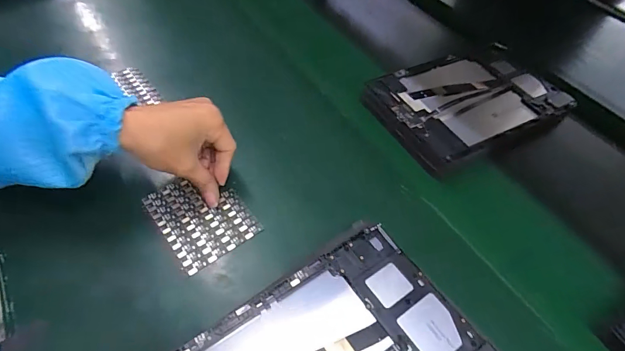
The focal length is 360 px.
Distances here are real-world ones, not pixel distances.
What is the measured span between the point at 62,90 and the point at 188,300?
0.647 ft

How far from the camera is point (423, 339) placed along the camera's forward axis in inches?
10.96

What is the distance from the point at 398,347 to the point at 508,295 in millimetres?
127

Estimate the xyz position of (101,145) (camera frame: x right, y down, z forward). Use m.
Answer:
(-0.169, -0.024, 0.282)

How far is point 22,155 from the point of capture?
0.908 ft

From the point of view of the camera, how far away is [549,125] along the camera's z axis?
1.603 ft

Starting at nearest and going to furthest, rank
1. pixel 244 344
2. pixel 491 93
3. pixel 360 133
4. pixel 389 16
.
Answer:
pixel 244 344 → pixel 360 133 → pixel 491 93 → pixel 389 16

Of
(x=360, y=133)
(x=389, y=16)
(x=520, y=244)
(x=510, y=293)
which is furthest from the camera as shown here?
(x=389, y=16)

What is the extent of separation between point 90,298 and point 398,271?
264mm

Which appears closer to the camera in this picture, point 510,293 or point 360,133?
point 510,293

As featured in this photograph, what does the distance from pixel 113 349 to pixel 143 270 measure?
66 millimetres

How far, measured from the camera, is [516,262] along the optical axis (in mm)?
355

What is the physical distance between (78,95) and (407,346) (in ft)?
1.057

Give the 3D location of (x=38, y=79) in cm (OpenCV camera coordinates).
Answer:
(-21.1, -7.4, 26.9)

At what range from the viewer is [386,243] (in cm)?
32.2

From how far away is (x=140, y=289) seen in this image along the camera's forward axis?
0.995 feet

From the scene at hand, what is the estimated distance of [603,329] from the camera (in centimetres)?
31.9

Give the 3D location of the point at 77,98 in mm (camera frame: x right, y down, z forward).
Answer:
(-186, -61, 277)

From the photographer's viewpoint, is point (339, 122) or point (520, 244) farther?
point (339, 122)

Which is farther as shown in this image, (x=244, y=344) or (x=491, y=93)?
(x=491, y=93)

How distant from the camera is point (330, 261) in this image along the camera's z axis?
12.06 inches

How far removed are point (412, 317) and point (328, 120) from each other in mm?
247

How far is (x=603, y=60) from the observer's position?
2.949 ft
